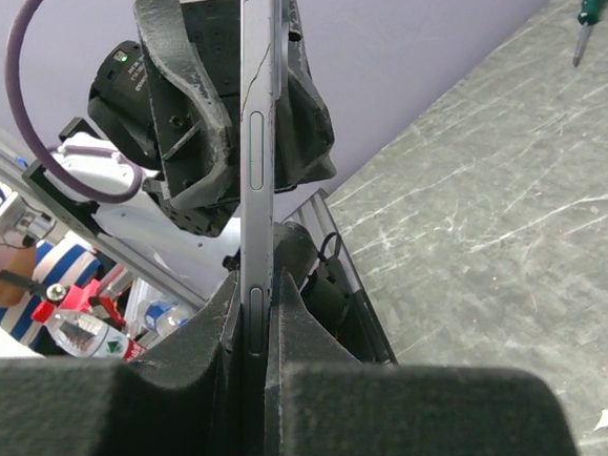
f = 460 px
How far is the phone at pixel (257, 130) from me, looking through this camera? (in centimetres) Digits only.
10

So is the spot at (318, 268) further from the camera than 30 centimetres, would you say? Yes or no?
Yes.

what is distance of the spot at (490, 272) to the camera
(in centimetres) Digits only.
43

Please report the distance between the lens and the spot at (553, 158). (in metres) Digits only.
0.47

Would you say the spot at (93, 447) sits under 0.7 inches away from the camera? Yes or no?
No.

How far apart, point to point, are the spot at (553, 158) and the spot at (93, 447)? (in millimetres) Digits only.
516

